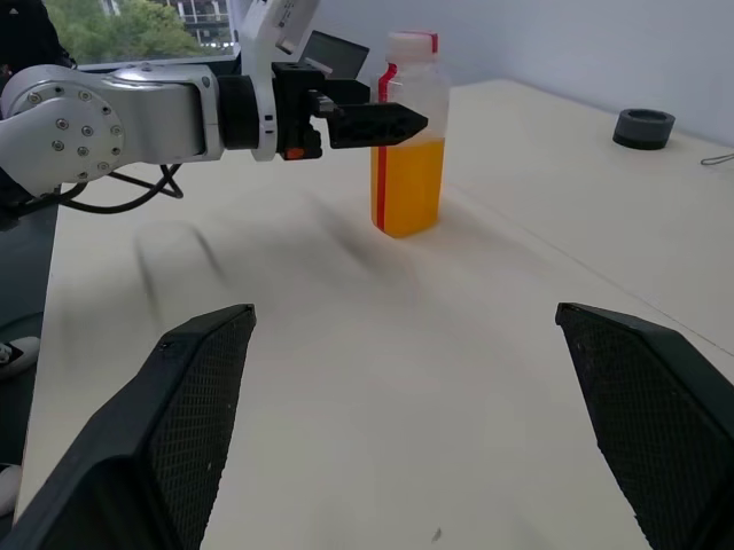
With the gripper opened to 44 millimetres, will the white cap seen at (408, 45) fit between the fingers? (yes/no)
yes

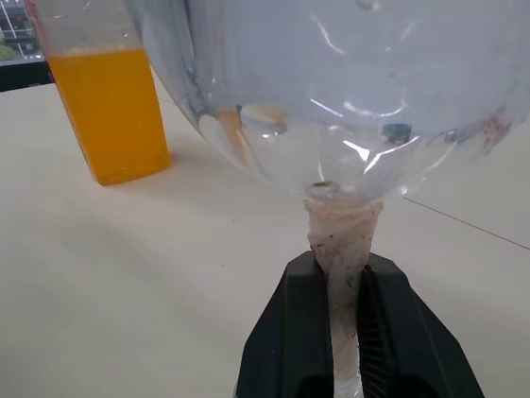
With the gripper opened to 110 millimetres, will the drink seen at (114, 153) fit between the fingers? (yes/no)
yes

